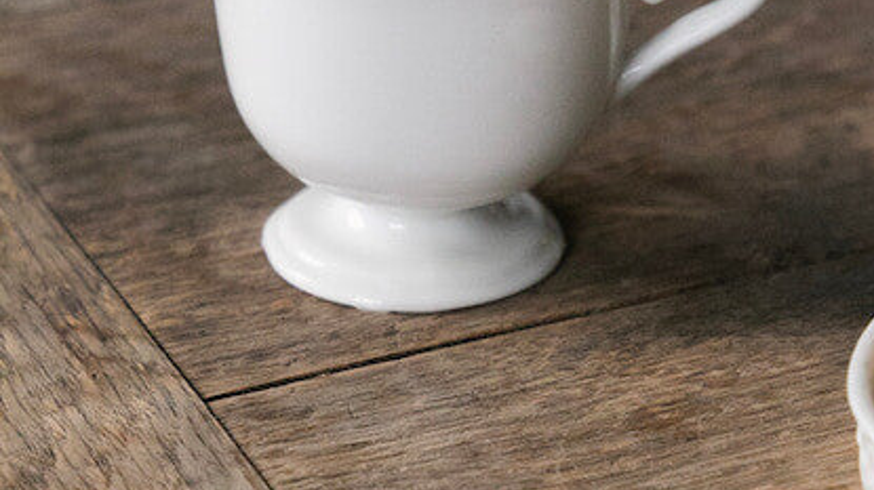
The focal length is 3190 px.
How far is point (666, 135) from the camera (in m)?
0.631
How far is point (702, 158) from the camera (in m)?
0.621
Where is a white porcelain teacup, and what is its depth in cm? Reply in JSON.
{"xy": [443, 11], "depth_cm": 52.7}
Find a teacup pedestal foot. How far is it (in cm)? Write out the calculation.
Position in the image: (411, 251)
Edge pixels: (266, 249), (561, 253)
Size in pixels = sqrt((561 - 266)**2 + (253 - 249)**2) = 295 px
Real size ~ 5.2 cm
Distance = focal length * real size / size in pixels = 3190 * 5.2 / 295 = 56.2 cm
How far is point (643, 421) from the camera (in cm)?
52.7
